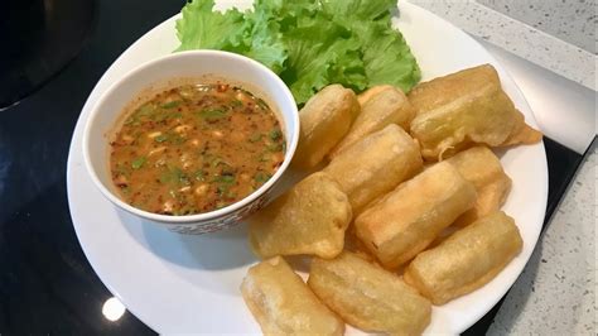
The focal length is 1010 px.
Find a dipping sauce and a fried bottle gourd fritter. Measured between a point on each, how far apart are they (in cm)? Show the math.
Dipping sauce: pixel (196, 149), depth ≈ 53.2 cm
Fried bottle gourd fritter: pixel (466, 114), depth ≈ 55.3 cm
Difference across the image ≈ 14.7 cm
Depth difference = 55.3 - 53.2 = 2.1 cm
Distance = sqrt(difference across the image^2 + depth difference^2) = sqrt(14.7^2 + 2.1^2) = 14.8 cm
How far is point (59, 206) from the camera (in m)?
0.624
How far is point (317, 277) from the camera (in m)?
0.521
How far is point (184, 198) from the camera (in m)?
0.517
